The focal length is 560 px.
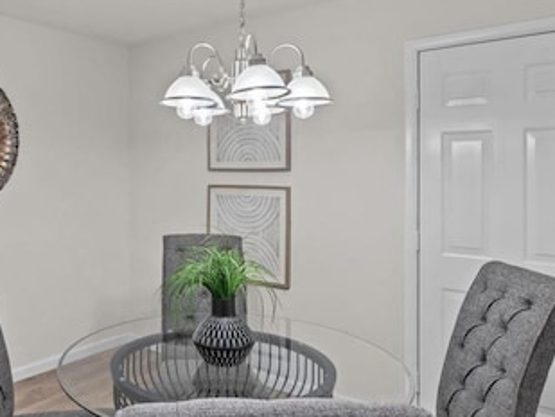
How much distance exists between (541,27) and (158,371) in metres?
2.26

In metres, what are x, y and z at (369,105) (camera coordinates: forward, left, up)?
(3.24, -0.48, 0.58)

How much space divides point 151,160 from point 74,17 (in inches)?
47.5

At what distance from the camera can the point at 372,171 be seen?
3239 mm

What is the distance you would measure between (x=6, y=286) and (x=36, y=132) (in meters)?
1.04

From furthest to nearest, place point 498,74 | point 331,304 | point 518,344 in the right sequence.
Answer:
point 331,304, point 498,74, point 518,344

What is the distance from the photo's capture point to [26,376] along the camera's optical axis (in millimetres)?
3518

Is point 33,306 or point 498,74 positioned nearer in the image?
point 498,74

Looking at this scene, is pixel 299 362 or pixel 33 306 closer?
pixel 299 362

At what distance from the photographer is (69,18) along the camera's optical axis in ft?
11.1

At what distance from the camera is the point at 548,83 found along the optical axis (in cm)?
276

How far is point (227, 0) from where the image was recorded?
3199mm

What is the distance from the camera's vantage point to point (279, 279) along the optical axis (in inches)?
140

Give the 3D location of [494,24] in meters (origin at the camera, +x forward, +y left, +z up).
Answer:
(2.86, -1.00, 0.88)

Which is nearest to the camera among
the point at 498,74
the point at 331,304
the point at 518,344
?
the point at 518,344

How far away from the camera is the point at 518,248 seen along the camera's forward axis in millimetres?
2870

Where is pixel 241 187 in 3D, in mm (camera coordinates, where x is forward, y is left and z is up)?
(3693, 254, 138)

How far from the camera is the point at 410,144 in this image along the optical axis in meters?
3.09

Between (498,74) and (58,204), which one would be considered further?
(58,204)

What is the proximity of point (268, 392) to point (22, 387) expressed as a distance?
2.34 m

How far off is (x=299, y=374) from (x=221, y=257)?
0.46 metres

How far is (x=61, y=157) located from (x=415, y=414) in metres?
3.33

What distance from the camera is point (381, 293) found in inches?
128
